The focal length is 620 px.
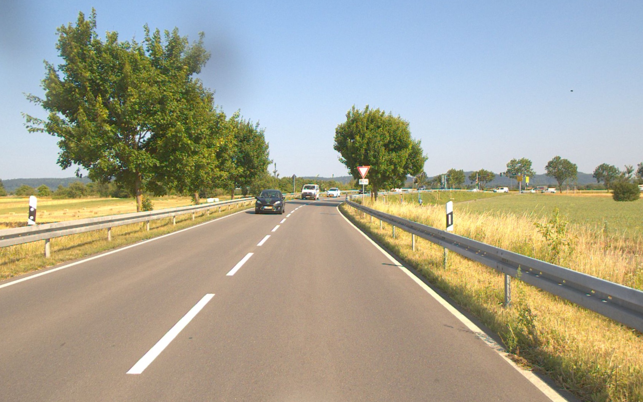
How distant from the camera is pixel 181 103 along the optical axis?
31.3 m

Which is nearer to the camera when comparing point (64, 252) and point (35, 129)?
point (64, 252)

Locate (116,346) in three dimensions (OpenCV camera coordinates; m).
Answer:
(-2.00, 1.35, 6.04)

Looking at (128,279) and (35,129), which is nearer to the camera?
(128,279)

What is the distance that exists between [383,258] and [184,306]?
6688 millimetres

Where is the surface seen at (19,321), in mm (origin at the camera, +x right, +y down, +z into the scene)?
(-3487, 1327, 7160)

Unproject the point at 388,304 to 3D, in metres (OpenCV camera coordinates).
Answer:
(0.92, 1.35, 8.45)

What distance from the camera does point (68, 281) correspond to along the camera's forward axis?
1016cm

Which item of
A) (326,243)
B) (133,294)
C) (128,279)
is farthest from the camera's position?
(326,243)

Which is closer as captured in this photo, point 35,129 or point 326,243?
point 326,243

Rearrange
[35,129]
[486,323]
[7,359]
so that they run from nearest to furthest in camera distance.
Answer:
[7,359] → [486,323] → [35,129]

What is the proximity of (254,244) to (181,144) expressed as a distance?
14364 mm

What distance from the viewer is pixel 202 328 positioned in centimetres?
673

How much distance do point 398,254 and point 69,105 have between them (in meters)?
21.3

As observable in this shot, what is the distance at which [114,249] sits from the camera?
15.3m

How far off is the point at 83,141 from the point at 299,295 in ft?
76.7

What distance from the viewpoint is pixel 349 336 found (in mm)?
6550

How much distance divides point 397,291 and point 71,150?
28.7 meters

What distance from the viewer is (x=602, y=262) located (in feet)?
34.5

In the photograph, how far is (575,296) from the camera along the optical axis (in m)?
6.14

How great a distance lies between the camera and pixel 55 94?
28923 mm

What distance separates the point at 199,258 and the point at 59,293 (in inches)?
188

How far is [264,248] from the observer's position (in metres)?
15.9
